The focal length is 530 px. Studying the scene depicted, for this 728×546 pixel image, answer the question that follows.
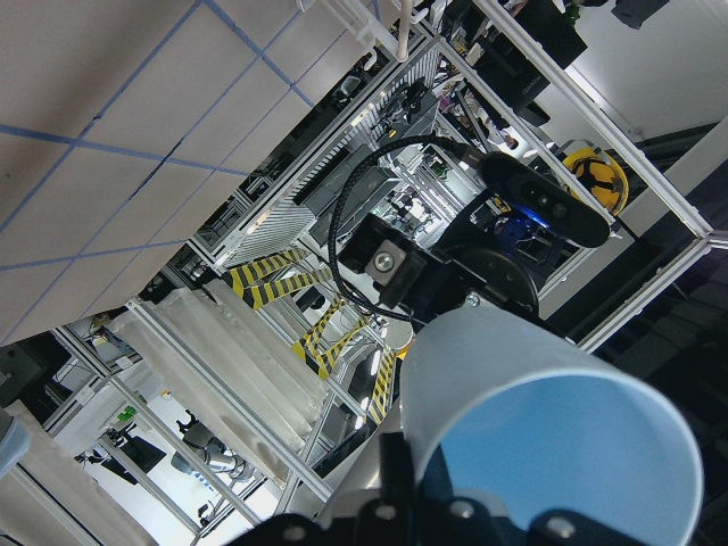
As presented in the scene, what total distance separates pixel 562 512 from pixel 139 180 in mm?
909

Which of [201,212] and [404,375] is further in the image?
[201,212]

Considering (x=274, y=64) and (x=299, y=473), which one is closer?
(x=274, y=64)

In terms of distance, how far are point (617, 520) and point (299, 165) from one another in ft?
5.927

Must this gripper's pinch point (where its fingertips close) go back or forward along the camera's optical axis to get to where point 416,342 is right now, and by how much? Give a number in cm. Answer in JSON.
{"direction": "forward", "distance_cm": 3.9}

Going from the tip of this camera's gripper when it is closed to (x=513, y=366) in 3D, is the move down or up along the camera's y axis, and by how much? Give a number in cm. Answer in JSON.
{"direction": "up", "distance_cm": 3.4}

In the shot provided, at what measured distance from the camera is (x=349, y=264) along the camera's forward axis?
238 mm

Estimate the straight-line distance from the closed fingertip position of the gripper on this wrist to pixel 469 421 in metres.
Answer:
0.066

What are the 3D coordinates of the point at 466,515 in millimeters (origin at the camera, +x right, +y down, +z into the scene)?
(21, 51, 111)

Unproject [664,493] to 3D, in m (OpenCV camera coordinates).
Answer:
(0.087, 0.064, 0.154)

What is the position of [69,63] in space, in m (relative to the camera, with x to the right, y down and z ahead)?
(-0.304, -0.217, 0.539)

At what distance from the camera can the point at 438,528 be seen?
0.109 meters

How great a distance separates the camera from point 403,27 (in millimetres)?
705

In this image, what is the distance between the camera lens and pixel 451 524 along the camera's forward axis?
109 mm

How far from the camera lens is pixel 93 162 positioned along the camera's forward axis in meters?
0.728

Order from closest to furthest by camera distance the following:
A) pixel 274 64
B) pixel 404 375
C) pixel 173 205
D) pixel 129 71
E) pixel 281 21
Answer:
pixel 404 375
pixel 129 71
pixel 281 21
pixel 274 64
pixel 173 205

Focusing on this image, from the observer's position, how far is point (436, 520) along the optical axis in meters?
0.112

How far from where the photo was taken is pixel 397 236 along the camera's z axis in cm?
24.5

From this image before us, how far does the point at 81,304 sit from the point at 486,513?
4.046 feet

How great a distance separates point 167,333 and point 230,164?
0.563 metres

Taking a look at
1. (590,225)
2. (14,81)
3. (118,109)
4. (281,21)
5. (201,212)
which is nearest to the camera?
(590,225)

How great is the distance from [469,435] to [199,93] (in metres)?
0.745

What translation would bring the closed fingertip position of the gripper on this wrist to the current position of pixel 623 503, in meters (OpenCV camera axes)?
(0.069, 0.015, 0.007)

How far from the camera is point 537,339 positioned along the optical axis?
0.507 ft

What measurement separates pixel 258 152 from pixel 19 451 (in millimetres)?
837

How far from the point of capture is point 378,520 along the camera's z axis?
11.0cm

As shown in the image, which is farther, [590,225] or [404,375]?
[590,225]
